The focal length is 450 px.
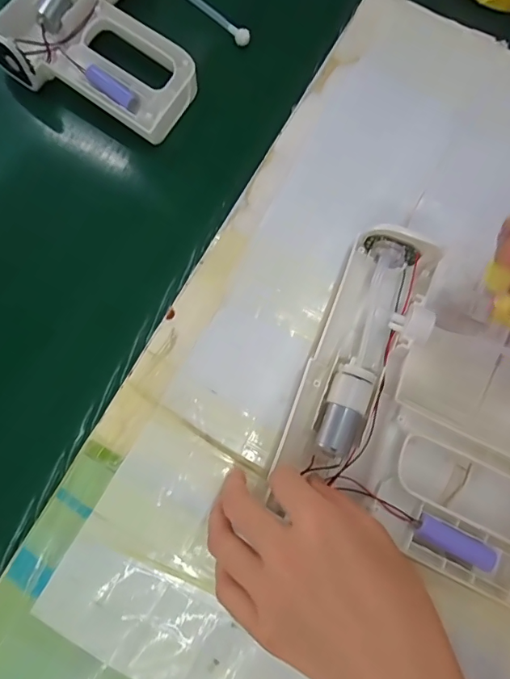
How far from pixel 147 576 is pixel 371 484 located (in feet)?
0.513

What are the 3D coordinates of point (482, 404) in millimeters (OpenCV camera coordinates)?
(164, 47, 329)

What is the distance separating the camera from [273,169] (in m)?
0.373

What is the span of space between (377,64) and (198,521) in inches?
16.62

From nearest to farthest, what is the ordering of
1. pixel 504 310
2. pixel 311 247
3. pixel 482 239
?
pixel 504 310 → pixel 311 247 → pixel 482 239

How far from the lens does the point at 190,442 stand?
319 millimetres

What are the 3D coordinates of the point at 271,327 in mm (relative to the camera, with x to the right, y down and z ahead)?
(13, -10, 341)

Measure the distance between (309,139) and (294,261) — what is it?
11.9 cm

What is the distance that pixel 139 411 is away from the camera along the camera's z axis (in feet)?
1.063

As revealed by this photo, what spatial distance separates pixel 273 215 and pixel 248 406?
154 mm

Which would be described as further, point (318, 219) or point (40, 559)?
point (318, 219)

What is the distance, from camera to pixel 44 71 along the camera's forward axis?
38.9 centimetres

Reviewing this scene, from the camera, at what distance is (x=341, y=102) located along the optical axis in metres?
0.401

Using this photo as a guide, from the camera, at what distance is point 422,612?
216 mm

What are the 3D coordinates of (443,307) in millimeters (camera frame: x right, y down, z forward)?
(144, -25, 347)

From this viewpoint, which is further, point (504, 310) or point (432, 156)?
point (432, 156)

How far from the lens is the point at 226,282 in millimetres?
345

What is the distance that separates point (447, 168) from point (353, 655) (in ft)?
1.359

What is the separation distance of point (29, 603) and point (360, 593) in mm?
213

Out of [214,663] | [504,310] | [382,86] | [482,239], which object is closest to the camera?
[504,310]

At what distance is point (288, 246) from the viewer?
14.00 inches

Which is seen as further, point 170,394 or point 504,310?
point 170,394

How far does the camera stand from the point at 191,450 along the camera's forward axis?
31.8cm
